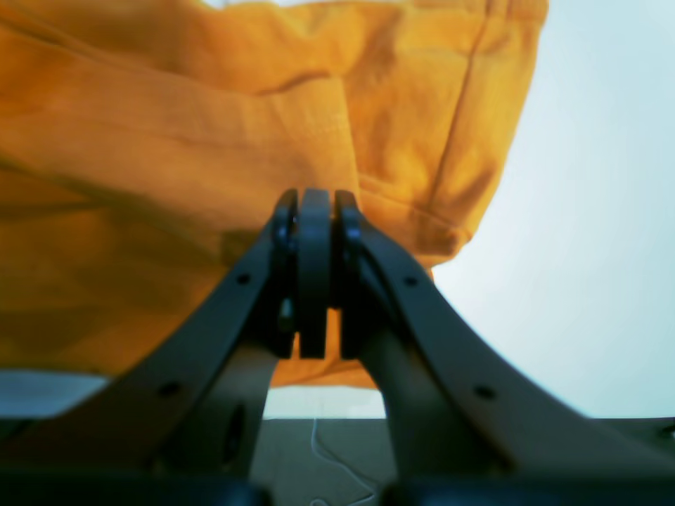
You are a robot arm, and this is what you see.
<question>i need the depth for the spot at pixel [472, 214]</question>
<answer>About 0.177m.</answer>
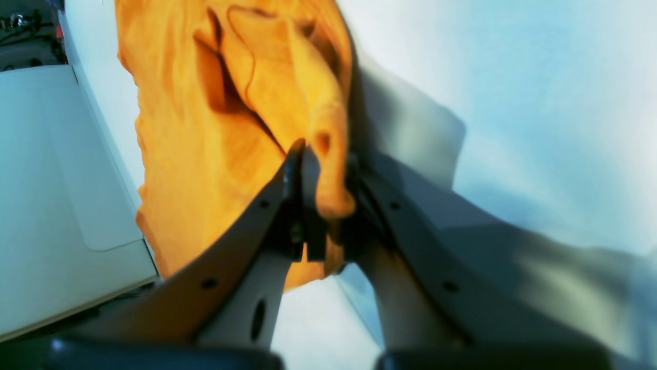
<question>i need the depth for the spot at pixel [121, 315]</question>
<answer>About 0.049m.</answer>
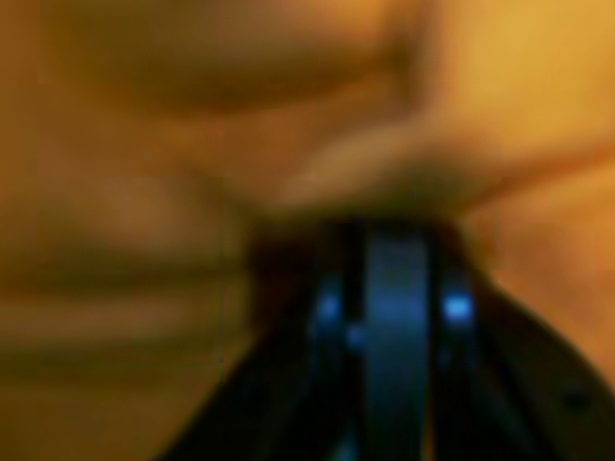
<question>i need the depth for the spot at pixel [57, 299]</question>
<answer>About 0.126m.</answer>
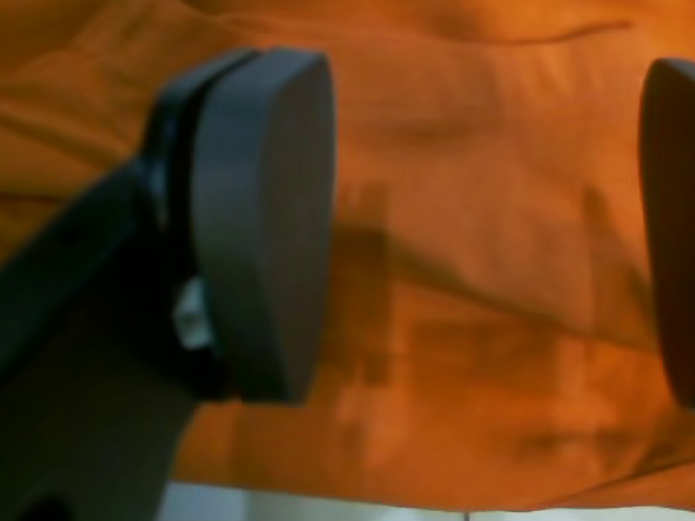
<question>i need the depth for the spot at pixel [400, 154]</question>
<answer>About 0.194m.</answer>
